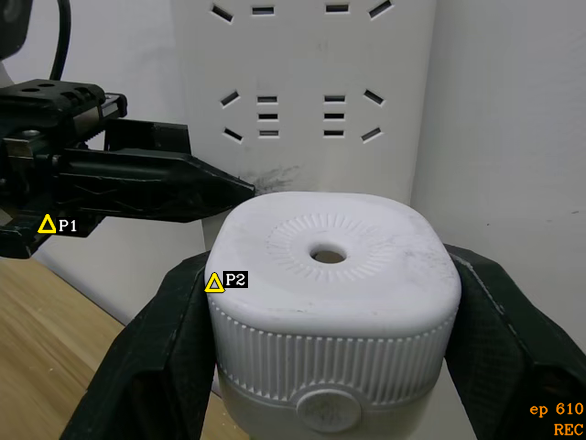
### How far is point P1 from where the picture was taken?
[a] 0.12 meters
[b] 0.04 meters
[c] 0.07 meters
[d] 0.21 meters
[a]

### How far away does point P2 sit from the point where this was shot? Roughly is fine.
0.07 meters

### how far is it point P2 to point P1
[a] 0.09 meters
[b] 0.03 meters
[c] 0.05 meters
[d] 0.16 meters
[a]

